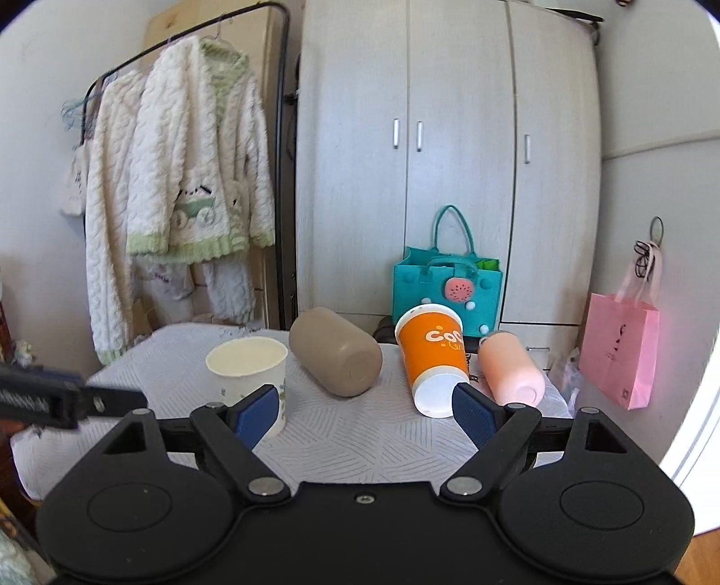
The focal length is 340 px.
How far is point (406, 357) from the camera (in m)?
0.376
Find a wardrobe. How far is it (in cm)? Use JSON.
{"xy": [428, 104], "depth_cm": 86.9}
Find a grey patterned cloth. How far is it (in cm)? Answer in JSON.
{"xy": [371, 437], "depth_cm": 29.9}
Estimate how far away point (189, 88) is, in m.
0.604
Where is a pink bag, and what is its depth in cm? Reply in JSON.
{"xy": [618, 354], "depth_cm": 70.2}
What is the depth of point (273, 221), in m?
0.995
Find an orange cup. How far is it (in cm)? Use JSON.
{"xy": [428, 334], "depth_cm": 37.1}
